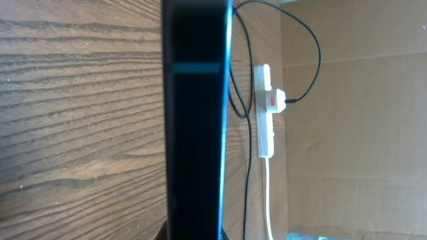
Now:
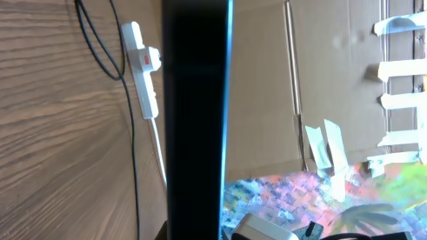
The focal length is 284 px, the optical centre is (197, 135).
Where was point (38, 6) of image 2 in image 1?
hidden
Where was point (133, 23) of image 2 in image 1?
[265, 66]
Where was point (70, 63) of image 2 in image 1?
hidden
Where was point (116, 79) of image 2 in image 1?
[242, 117]
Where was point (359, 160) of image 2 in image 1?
out of view
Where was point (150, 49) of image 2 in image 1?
[278, 91]
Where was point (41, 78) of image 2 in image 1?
hidden
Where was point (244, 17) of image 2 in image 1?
[383, 64]
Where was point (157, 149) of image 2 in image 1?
[265, 188]
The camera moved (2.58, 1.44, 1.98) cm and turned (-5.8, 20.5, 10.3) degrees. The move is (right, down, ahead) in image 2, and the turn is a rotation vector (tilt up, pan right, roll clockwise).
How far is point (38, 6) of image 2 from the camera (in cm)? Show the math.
Same point in image 1: hidden, so can't triangulate
Estimated depth ≈ 30.0 cm
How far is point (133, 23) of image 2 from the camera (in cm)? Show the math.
Same point in image 1: (265, 66)
Lens distortion: small
With the camera's turn undone = (265, 66) rotated by (5.8, -20.5, -10.3) degrees = (147, 34)
Parallax in x = 147 - 133 = 14 px
Pixels from centre = 147 - 197 = -50 px
Depth = (focal length × move right - pixels from centre × move ahead) / parallax = (284 × 2.58 - (-50) × 1.98) / 14 = (732.72 - (-99)) / 14 = 831.72 / 14 = 59.4 cm
